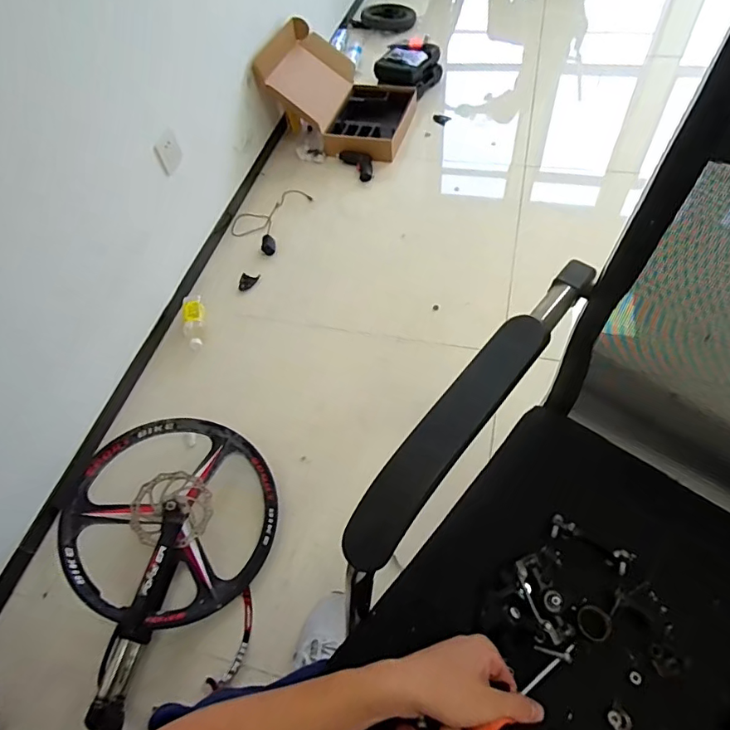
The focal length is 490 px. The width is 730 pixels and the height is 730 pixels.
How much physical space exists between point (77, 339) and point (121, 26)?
0.683 m

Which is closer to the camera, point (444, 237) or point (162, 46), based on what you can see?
point (162, 46)

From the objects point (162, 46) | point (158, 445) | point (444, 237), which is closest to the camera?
point (158, 445)

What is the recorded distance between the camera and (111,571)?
103.8 centimetres

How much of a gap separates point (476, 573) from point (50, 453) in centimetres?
95.0

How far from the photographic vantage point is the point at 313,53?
1875mm

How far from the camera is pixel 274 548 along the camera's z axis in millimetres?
998

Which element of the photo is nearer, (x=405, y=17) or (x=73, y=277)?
(x=73, y=277)

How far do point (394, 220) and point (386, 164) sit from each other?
1.123 feet

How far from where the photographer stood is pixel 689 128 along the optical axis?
398 millimetres

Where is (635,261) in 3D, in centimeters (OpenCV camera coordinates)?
(25.9, -9.9, 47.2)

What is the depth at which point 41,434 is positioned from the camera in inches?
40.81

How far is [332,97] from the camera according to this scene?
1.864 m

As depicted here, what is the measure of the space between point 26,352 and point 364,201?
3.507 feet

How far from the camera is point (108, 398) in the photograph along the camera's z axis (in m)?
1.180

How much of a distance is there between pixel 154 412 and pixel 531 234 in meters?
1.165

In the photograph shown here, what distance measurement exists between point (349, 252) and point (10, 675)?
1.246 meters

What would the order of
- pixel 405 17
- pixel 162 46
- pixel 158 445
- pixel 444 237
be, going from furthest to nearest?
pixel 405 17 > pixel 444 237 > pixel 162 46 > pixel 158 445

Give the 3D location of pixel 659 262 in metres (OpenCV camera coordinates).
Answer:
(0.331, -0.115, 0.552)

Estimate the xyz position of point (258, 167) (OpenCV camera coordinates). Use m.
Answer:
(-0.383, -0.708, 1.769)

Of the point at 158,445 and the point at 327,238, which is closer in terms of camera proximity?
the point at 158,445

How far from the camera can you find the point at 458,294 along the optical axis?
134.0 cm

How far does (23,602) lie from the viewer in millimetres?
957
